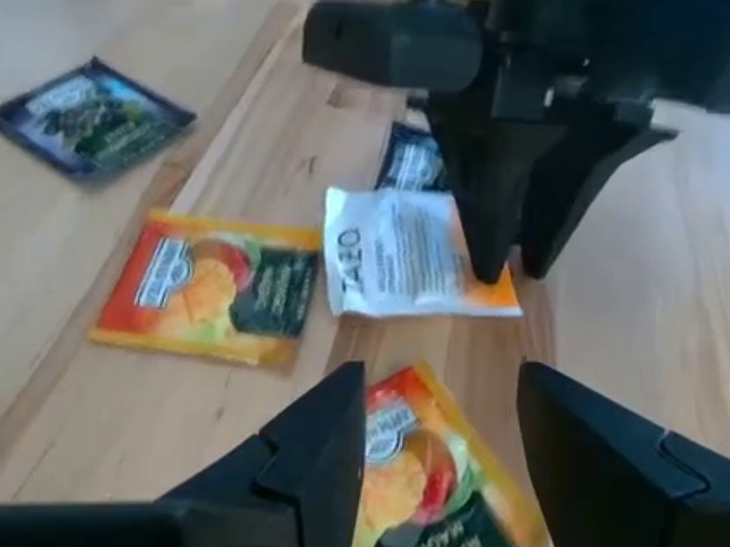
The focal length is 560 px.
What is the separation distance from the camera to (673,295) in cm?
24.5

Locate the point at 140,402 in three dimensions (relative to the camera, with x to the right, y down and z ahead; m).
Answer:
(-0.077, 0.045, 0.198)

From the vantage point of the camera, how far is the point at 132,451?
7.36 inches

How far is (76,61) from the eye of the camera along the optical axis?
0.315m

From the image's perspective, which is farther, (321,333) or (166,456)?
(321,333)

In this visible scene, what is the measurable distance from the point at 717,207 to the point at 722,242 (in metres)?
0.026

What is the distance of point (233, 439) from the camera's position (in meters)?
0.192

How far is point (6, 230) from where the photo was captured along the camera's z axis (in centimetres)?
24.0

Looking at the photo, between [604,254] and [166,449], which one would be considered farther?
[604,254]

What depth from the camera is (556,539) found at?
0.280 ft

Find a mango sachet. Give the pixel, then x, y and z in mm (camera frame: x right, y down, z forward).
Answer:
(423, 477), at (20, 68, 185)

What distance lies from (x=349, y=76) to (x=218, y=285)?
0.111 meters

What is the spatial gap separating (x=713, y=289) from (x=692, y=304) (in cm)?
1.7

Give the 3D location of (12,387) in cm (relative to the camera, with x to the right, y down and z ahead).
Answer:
(-12.1, 3.9, 19.8)

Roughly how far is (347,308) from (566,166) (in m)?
0.103

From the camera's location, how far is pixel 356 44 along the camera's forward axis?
145 millimetres

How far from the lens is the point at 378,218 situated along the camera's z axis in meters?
0.254
